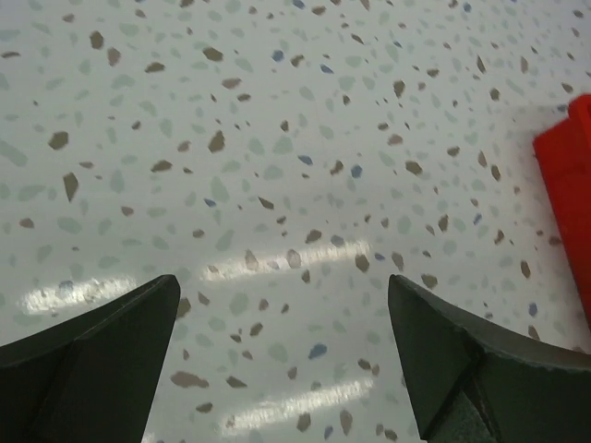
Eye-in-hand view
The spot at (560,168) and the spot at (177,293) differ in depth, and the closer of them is the spot at (177,293).
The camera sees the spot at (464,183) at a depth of 42.0 centimetres.
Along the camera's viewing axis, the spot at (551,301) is 41.0 centimetres out.
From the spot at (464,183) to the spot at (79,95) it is 41.6 centimetres.
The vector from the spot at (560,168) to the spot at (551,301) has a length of 15.7 centimetres.
